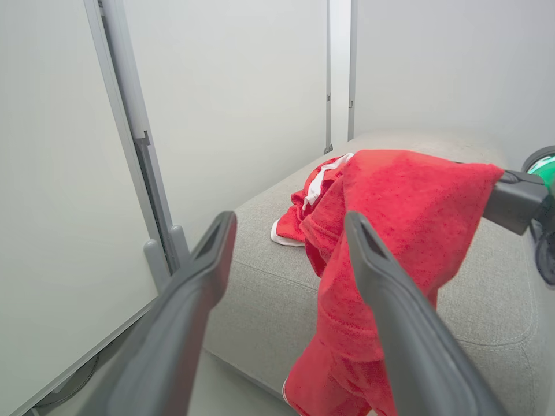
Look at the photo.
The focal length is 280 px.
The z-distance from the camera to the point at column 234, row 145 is 92 cm.
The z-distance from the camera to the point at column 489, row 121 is 101 cm.
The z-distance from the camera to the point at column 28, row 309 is 54 cm.
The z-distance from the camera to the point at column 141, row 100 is 64 cm.
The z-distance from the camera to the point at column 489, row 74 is 94 cm.
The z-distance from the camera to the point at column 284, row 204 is 57 cm.
